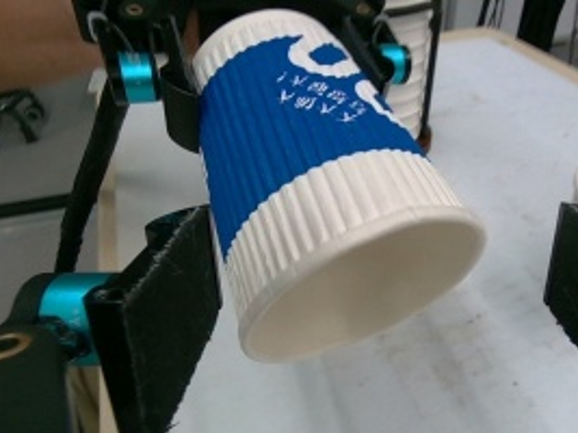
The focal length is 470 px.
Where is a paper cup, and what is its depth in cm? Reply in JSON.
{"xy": [351, 234], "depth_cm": 9.8}
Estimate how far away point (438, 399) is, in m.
0.249
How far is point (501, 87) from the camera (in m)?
0.545
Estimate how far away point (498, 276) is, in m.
0.316
